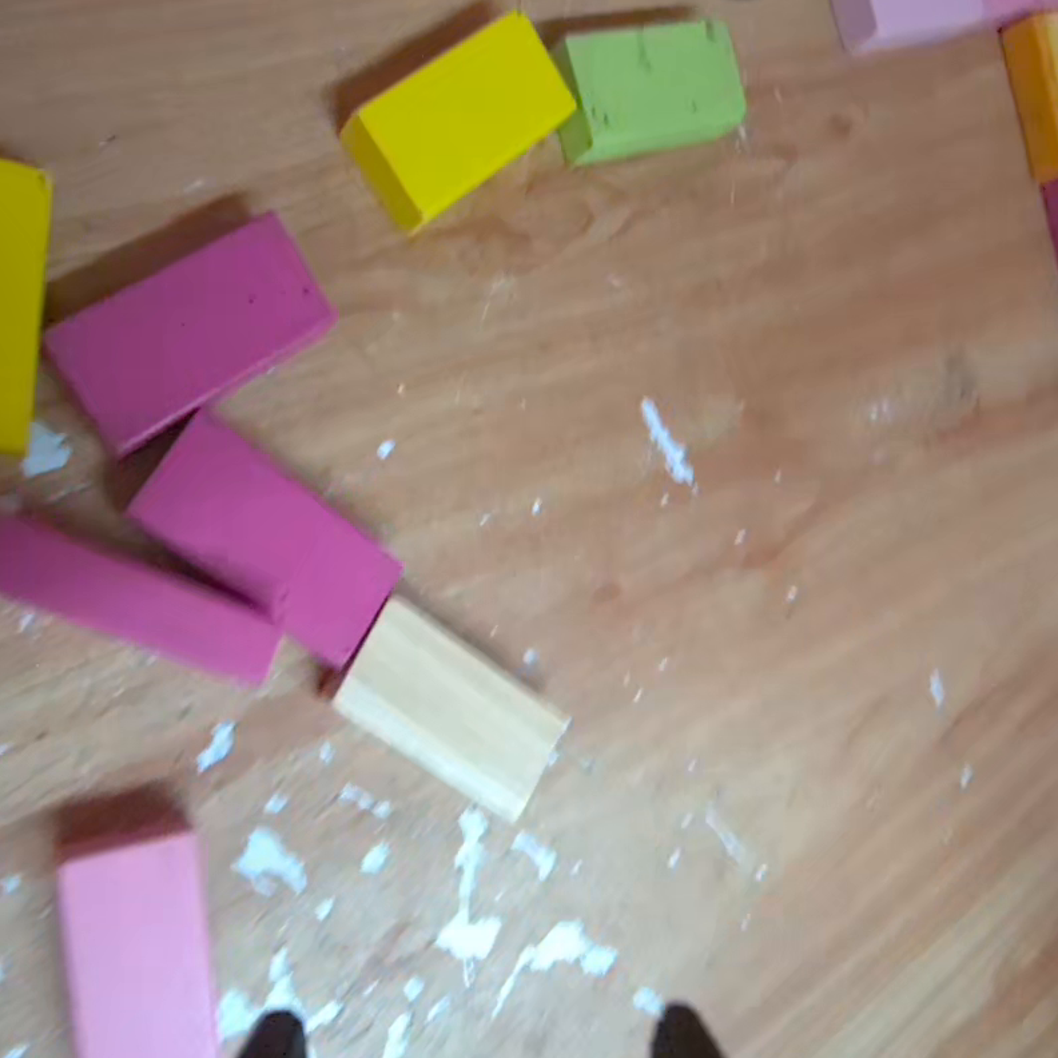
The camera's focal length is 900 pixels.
- how big is the loose blocks lengthwise
A. 42 millimeters B. 60 millimeters
- B. 60 millimeters
- Can you tell how far the loose blocks is from the camera?
A. 129 millimeters B. 201 millimeters
- B. 201 millimeters
- What's the depth of the light pink block in this frame?
A. 336 millimeters B. 192 millimeters C. 590 millimeters
- B. 192 millimeters
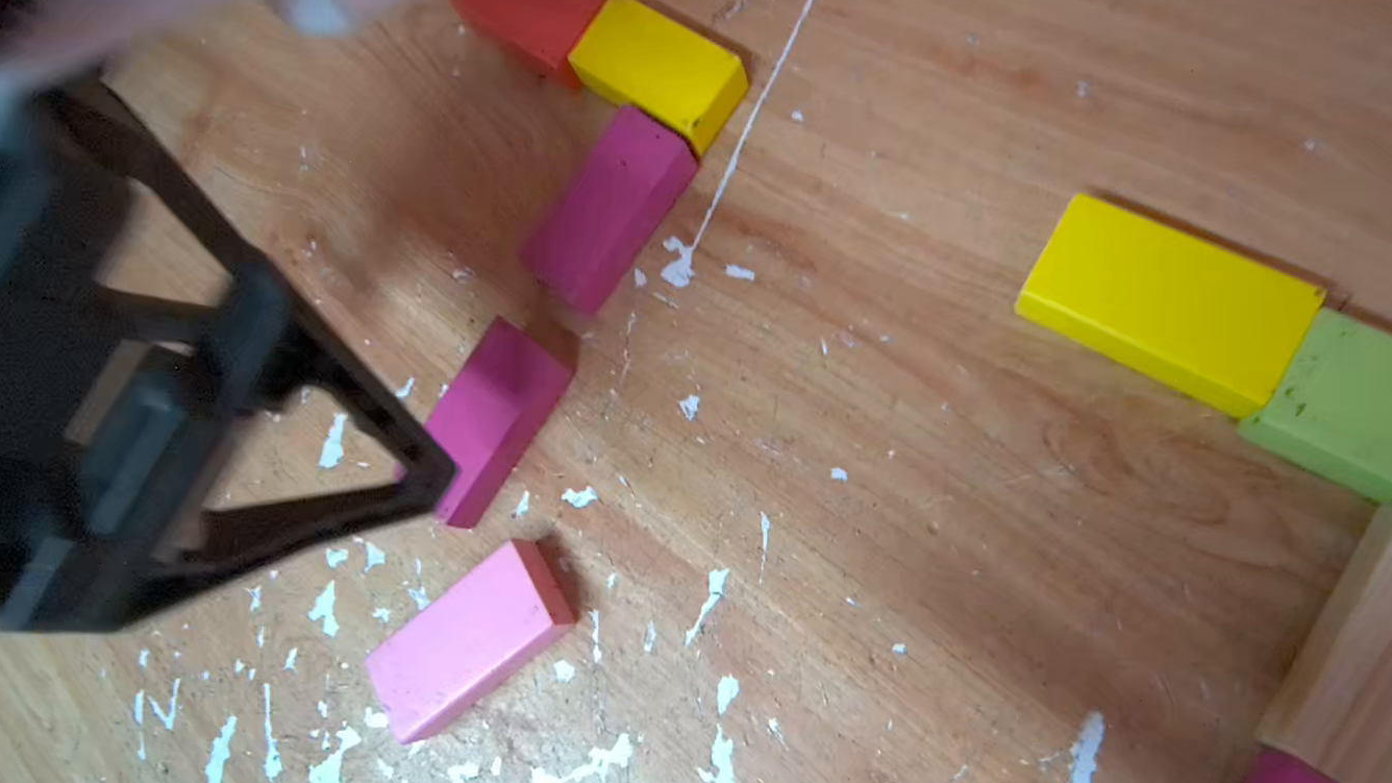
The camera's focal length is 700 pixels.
- how big is the skewed light pink block lengthwise
A. 43 millimeters B. 67 millimeters C. 105 millimeters
- B. 67 millimeters
- Can you tell how far the skewed light pink block is from the camera?
A. 342 millimeters B. 546 millimeters C. 872 millimeters D. 214 millimeters
- D. 214 millimeters
